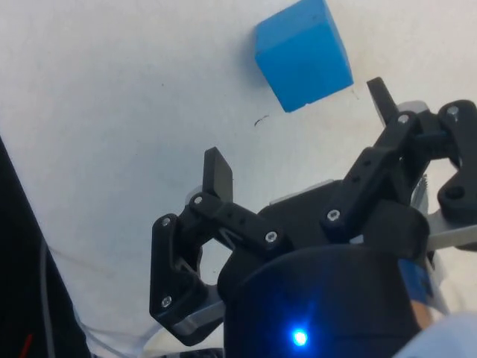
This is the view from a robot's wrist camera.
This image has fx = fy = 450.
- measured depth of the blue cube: 29 cm
